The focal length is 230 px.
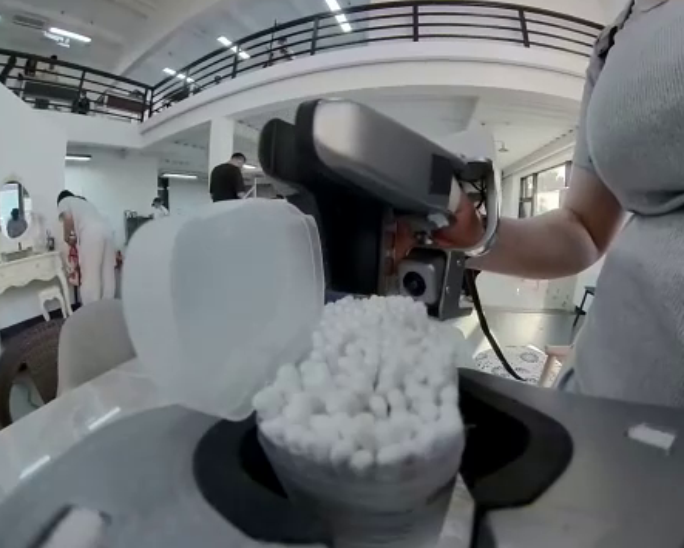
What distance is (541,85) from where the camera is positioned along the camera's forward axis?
134.8 centimetres

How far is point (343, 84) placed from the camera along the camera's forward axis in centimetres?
208.4

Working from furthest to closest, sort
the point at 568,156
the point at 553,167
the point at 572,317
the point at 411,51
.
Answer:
the point at 553,167, the point at 568,156, the point at 572,317, the point at 411,51

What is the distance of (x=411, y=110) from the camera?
284.6cm

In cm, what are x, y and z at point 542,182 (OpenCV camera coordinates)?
(450.4, -203.9, 385.8)

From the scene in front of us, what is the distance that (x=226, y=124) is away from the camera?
2827 mm

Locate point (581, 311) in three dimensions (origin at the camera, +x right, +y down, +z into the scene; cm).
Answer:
(267.9, 49.3, 182.5)

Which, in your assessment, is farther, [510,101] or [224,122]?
[224,122]

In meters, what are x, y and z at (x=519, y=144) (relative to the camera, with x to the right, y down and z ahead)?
(3.410, -2.533, 3.328)

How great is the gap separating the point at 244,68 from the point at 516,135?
4579mm

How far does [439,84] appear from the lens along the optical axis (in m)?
1.756

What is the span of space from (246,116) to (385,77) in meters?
1.995

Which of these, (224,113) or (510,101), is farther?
(224,113)

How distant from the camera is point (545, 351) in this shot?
49.5 centimetres

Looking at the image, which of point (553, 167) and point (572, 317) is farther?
point (553, 167)

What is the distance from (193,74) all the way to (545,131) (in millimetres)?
6112

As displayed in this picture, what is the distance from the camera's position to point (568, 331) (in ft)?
5.645

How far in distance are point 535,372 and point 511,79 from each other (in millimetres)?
2608

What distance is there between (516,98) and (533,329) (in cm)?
247.0

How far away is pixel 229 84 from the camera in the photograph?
2487 millimetres

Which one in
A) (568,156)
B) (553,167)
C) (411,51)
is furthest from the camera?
(553,167)

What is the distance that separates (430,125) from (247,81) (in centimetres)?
287.7

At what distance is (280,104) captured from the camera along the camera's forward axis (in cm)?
247.2
